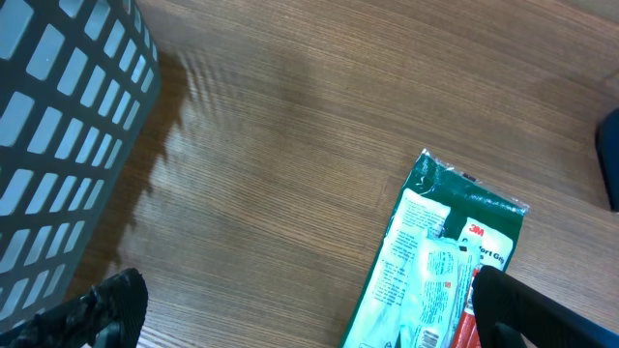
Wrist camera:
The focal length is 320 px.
Question: How far does the camera sit from the spot at pixel (373,298)?
Answer: ~11.8 inches

Question: How far do you reckon the spot at pixel (368,120) is from the spot at pixel (36,83)?
Answer: ~10.7 inches

Question: Depth to the spot at pixel (344,247), please.
Answer: ~12.6 inches

Question: What depth would a depth sensor at the camera report for the spot at pixel (196,191)?
Answer: ~12.3 inches

Question: Where along the depth axis is the spot at pixel (368,120), counting from the camera?
Answer: ~13.4 inches

